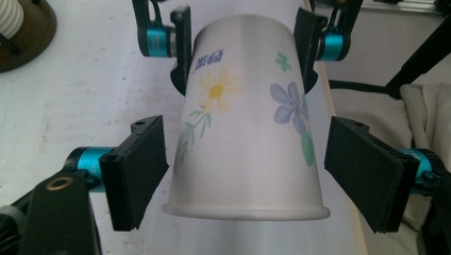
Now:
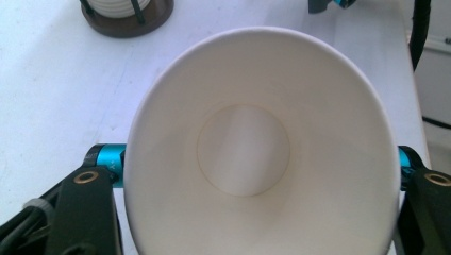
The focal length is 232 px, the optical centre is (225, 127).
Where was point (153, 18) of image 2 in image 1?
[30, 44]
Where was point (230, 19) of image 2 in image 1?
[124, 29]
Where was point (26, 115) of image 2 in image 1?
out of view
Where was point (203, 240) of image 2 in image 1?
out of view
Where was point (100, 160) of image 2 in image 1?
on the gripper
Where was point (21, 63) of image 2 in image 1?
out of view
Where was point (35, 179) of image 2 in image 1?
out of view
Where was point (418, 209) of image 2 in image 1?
on the gripper
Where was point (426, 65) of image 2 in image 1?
[359, 25]
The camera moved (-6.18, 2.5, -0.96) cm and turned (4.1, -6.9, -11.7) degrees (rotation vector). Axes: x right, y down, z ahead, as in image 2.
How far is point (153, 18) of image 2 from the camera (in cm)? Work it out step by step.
Match in image 1: (30, 44)
Lens distortion: small
With the camera's turn undone = (30, 44) rotated by (-4.1, 6.9, 11.7) degrees = (94, 37)
Shift in x = 94 − 153 = -59 px
Pixels from centre = 94 − 225 = -131 px
Depth = (focal length × move right − pixels from centre × move ahead) / shift = (232 × (-6.18) − (-131) × (-0.96)) / (-59) = (-1433.76 − 125.76) / (-59) = -1559.52 / (-59) = 26.4 cm
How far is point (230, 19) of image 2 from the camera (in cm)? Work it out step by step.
Match in image 1: (124, 29)
Lens distortion: small
With the camera's turn undone = (124, 29) rotated by (-4.1, 6.9, 11.7) degrees = (176, 37)
Shift in x = 176 − 230 = -54 px
Pixels from centre = 176 − 225 = -49 px
Depth = (focal length × move right − pixels from centre × move ahead) / shift = (232 × (-6.18) − (-49) × (-0.96)) / (-54) = (-1433.76 − 47.04) / (-54) = -1480.8 / (-54) = 27.4 cm
